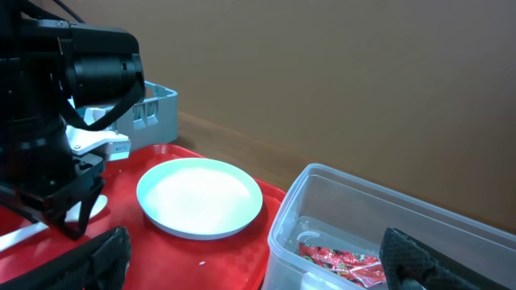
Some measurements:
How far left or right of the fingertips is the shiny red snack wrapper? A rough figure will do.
right by 13 centimeters
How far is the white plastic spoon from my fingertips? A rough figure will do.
approx. 32 centimeters
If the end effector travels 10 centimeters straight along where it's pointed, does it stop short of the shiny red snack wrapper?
yes
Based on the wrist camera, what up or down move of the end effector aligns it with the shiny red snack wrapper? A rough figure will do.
down by 20 centimeters
